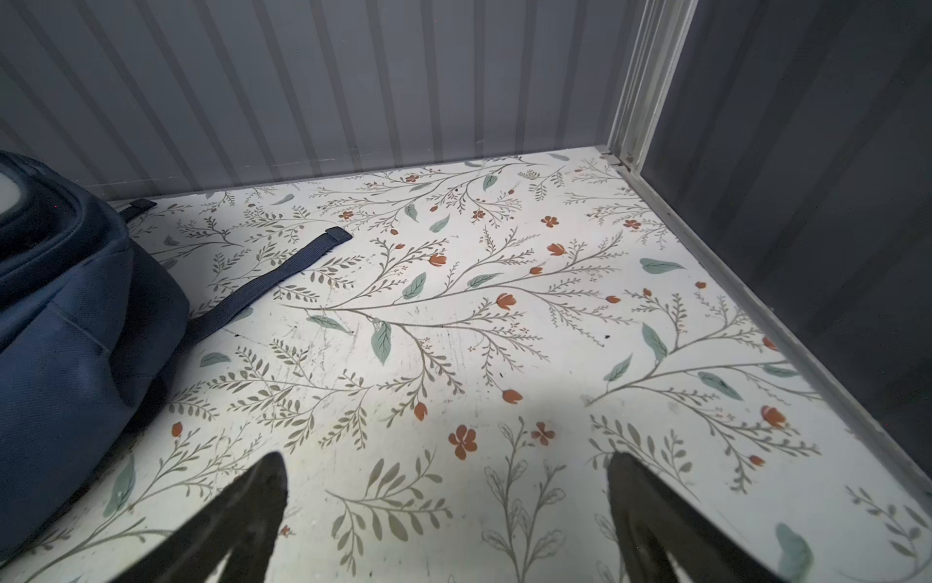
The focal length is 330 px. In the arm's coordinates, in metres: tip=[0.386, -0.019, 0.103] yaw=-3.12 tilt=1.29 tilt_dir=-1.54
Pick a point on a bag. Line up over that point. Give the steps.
Bag: at (95, 326)
Going straight down, the gripper lands at: (456, 546)
Offset right in the picture ≈ -0.196 m
Offset up in the picture ≈ 0.086 m
Picture right, in the arm's axes = (cos(yaw), sin(yaw)) = (cos(-3.12), sin(-3.12)) = (-1.000, -0.022)
Picture up, in the arm's axes = (-sin(yaw), cos(yaw)) = (0.022, -1.000)
Move = offset right · picture right + offset up · picture up = -0.196 · (-1.000, -0.022) + 0.086 · (0.022, -1.000) = (0.198, -0.082) m
Target = tip + move = (0.386, -0.019) + (0.198, -0.082) = (0.584, -0.101) m
Distance to move = √(0.198² + (-0.082)²) = 0.214 m
Lined up before the move (within 0.02 m)? 0.214 ≥ 0.02, so no
